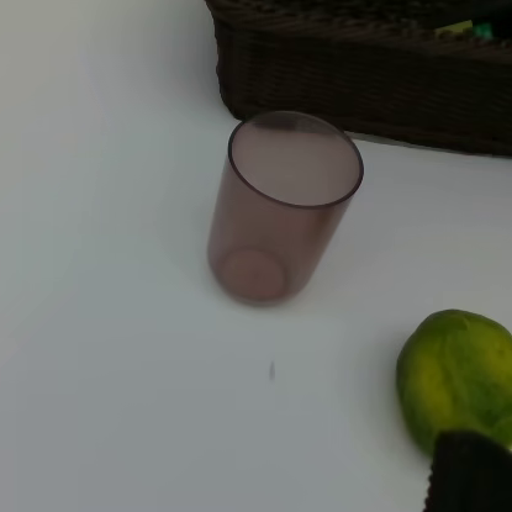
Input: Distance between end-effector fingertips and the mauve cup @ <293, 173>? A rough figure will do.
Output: ~30 centimetres
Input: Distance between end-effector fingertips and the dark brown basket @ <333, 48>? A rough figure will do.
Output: ~39 centimetres
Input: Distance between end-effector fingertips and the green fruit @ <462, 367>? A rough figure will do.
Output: ~28 centimetres
